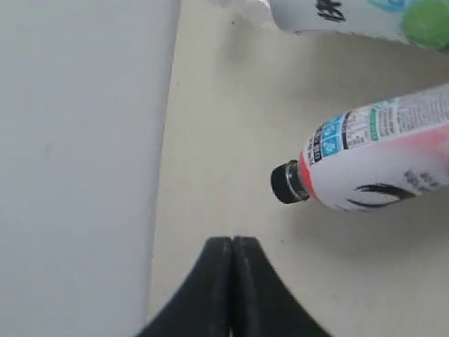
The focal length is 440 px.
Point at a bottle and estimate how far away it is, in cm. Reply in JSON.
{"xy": [389, 152], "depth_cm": 25.4}
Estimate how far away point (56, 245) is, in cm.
42.2
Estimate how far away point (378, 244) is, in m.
0.335
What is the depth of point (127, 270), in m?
0.501
